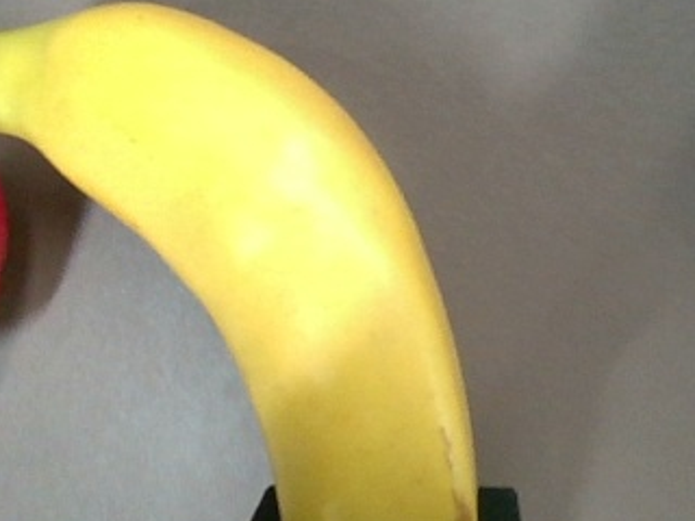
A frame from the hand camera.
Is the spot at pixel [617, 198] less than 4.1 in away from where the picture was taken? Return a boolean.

False

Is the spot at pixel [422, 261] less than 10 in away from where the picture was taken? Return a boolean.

True

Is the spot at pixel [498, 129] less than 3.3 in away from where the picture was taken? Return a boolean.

False

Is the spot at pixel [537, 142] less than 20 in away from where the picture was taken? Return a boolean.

True

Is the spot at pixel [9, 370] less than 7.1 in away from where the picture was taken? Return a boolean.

False

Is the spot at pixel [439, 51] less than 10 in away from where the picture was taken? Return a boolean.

True

